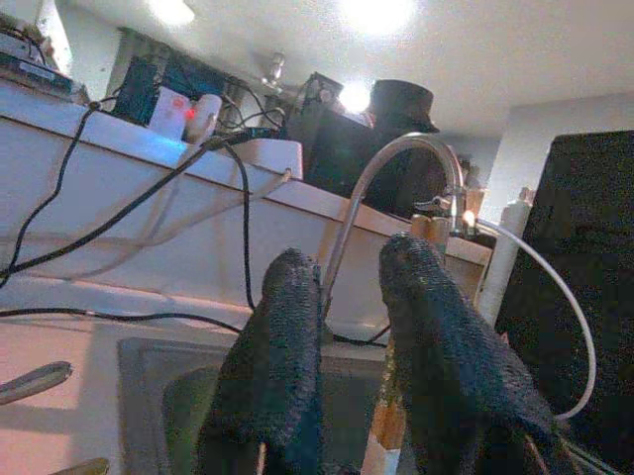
Is pixel (202, 347) nearer to the camera than pixel (385, 229), or the other way round? Answer in a sentence.
Answer:
That's pixel (202, 347).
Tell me the distance between the camera and pixel (217, 169). Give it in inches. Answer in a sentence.
Answer:
It's roughly 20.3 inches from the lens.
Find the distance between pixel (202, 347) and pixel (217, 169). Give it in inches. Answer in a sentence.
Answer:
It's about 8.8 inches.
Which has the lower depth value, pixel (469, 265) or pixel (134, 461)? Tell me briefly.
Answer:
Pixel (134, 461), it seems.
pixel (133, 313) further from lens than pixel (574, 217)
Write 1 for yes and 0 for no.
Answer:
0
